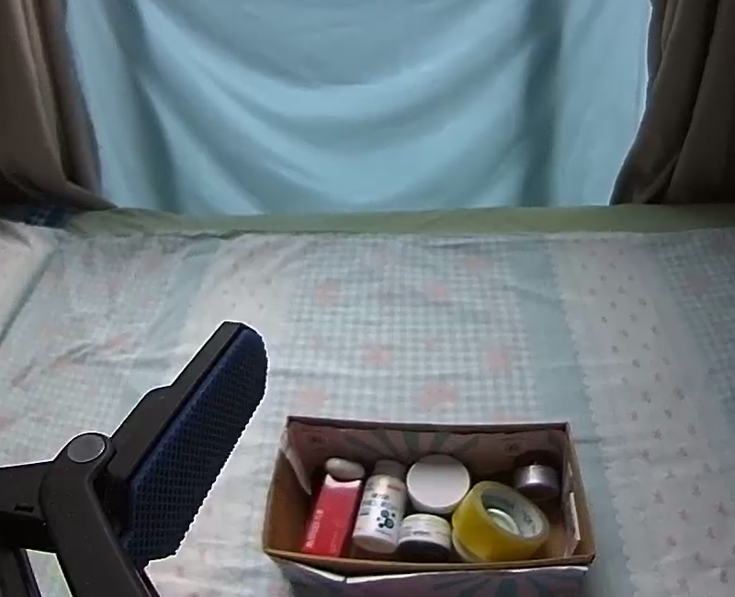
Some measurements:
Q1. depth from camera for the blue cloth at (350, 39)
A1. It's about 104.5 centimeters away.

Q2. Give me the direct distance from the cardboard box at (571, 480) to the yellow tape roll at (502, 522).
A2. 8.6 centimeters

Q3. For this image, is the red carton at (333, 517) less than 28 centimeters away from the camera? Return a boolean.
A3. False

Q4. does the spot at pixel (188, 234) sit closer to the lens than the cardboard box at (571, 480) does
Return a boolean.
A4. False

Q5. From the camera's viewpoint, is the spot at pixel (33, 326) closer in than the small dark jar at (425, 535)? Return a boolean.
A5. False

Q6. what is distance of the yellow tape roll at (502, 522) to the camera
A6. It's about 55.9 centimeters away.

